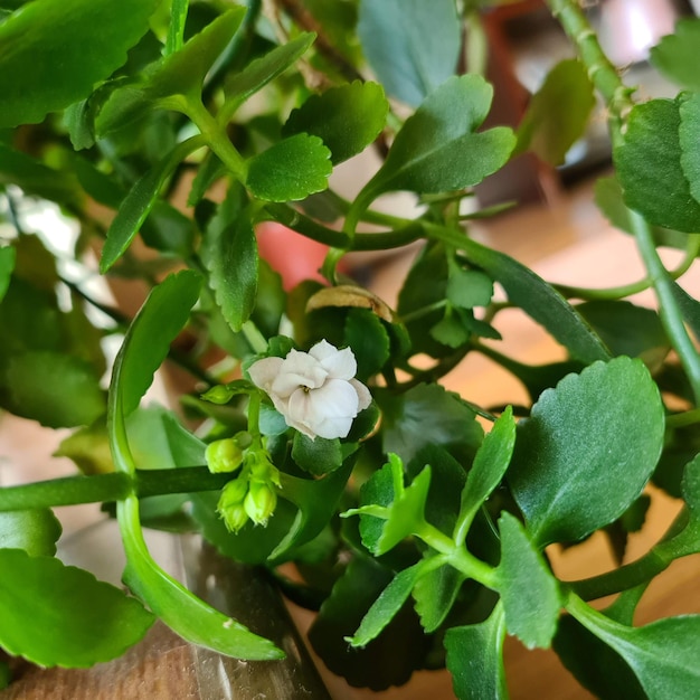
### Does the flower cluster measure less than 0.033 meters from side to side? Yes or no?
Yes.

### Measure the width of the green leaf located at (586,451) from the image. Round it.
0.02 meters.

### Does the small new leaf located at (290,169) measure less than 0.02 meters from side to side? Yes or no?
Yes.

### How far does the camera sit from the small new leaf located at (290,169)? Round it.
0.17 meters.

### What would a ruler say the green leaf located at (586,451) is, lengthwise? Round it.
0.03 meters.

